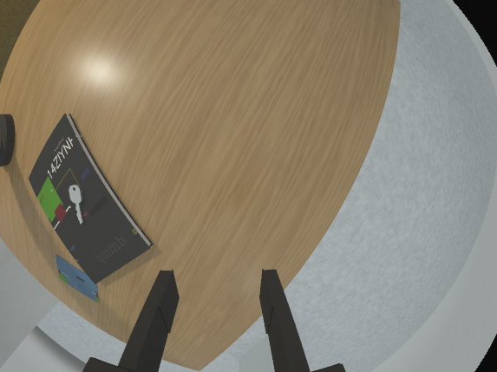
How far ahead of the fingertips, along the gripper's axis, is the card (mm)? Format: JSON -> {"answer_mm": 77}
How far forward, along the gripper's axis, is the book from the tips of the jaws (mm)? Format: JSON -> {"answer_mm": 69}
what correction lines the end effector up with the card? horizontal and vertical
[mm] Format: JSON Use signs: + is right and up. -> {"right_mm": -217, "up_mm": -97}
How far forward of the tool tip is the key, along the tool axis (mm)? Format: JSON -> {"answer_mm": 67}
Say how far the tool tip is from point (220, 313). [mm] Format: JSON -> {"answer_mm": 132}
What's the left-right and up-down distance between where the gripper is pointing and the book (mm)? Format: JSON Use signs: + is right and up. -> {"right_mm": -121, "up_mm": 25}
